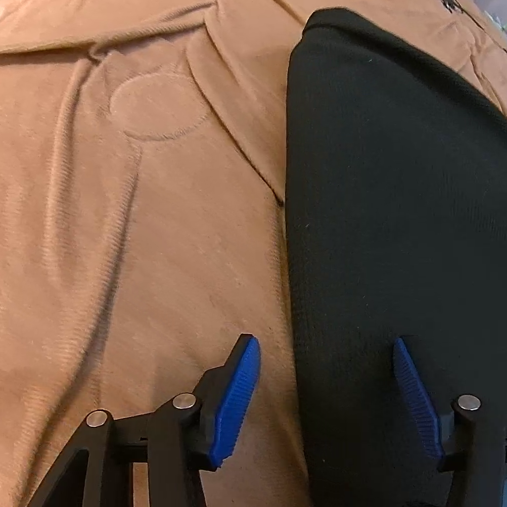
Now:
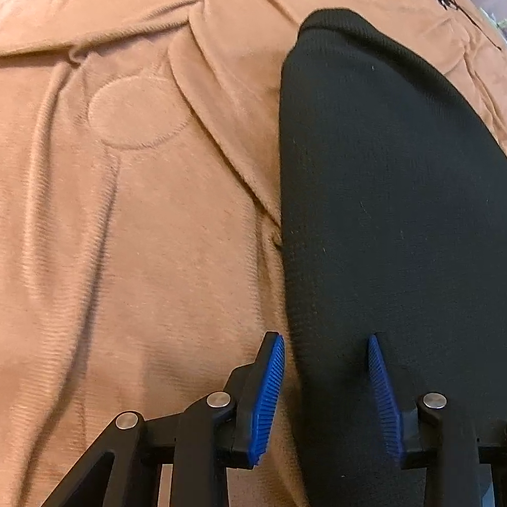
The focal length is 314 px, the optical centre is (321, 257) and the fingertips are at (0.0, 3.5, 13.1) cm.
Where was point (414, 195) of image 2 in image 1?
[425, 186]
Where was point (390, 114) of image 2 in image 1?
[402, 111]
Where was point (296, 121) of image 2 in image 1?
[304, 115]
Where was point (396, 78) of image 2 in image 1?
[406, 77]
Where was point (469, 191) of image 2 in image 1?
[479, 184]
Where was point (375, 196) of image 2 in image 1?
[387, 186]
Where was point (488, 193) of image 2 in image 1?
[497, 187]
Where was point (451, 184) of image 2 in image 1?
[461, 177]
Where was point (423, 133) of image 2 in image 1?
[434, 129]
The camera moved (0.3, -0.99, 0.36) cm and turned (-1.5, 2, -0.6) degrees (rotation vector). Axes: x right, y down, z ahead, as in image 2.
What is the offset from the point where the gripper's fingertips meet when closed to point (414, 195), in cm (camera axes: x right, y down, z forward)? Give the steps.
Match in image 1: (425, 186)
Lens distortion: too large to triangulate
Estimated depth ~ 16.3 cm
Right of the camera ~ 5.1 cm
Down from the camera ~ -3.4 cm
Offset = (right, down, depth) - fingertips = (5.1, -3.4, 16.3) - (0.0, 3.5, 13.1) = (5.1, -6.9, 3.2) cm
Between the fingers? no
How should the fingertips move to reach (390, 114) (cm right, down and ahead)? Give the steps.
Match in image 1: (402, 111)
Lens distortion: too large to triangulate
Estimated depth ~ 16.8 cm
Right of the camera ~ 4.1 cm
Down from the camera ~ -8.4 cm
Offset = (right, down, depth) - fingertips = (4.1, -8.4, 16.8) - (0.0, 3.5, 13.1) = (4.1, -11.9, 3.7) cm
Between the fingers? no
